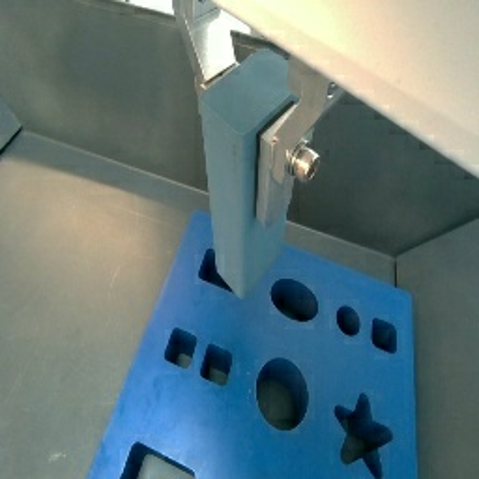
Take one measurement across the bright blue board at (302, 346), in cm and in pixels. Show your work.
Physical size ~ 24.1 cm
Opposite edges: (141, 346), (412, 346)
Size in the image = 412 - 141 = 271 px
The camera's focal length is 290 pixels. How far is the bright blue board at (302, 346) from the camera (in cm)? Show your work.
Depth = focal length * physical size / size in the image = 290 * 24.1 / 271 = 25.8 cm
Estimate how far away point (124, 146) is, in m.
0.39
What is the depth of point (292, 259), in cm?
29.6
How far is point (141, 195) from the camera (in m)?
0.39
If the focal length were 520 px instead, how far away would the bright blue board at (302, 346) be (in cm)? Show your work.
Depth = focal length * physical size / size in the image = 520 * 24.1 / 271 = 46.2 cm
